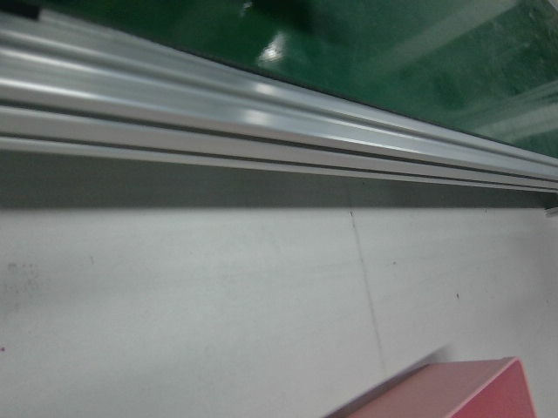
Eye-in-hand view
Q1. Is pixel (306, 204) at less than 18 cm from the camera?
A1. no

Q2. Going by depth from the camera, is pixel (405, 276) the nearer one relative to pixel (500, 237)?
A2. yes

Q3. Looking at this photo, what's the depth of pixel (393, 253)? I need it in centimetres.
A3. 51.7 cm

Q4. How far away does pixel (503, 88) sit from the point where this was shot? I need it in centimetres.
A4. 33.1 cm

Q5. In terms of distance from the camera, does pixel (21, 103) exceed pixel (264, 21)?
A5. no

Q6. Calculate the distance from pixel (393, 253) to pixel (405, 276). I need it in centimetres.
A6. 3.5 cm

